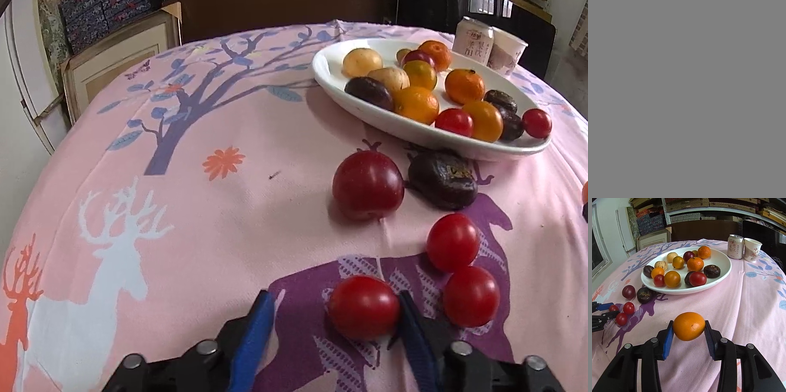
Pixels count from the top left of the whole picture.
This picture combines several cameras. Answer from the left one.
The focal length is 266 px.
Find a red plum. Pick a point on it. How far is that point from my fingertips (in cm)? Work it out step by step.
Where the fingertips would meet: at (333, 300), depth ≈ 13.1 cm
Red plum: at (368, 186), depth ≈ 12.5 cm
Forward = object depth - fingertip depth = 12.5 - 13.1 = -0.6 cm
Right of the fingertips ≈ 1.7 cm
Down from the fingertips ≈ -5.6 cm
Total distance = sqrt(forward^2 + right^2 + down^2) = sqrt((-0.6)^2 + 1.7^2 + (-5.6)^2) = 5.9 cm
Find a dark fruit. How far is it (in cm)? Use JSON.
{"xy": [443, 179], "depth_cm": 14.7}
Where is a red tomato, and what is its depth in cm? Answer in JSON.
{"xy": [364, 307], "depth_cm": 10.0}
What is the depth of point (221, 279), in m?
0.129
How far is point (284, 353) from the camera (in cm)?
11.1
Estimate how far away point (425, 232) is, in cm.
15.0
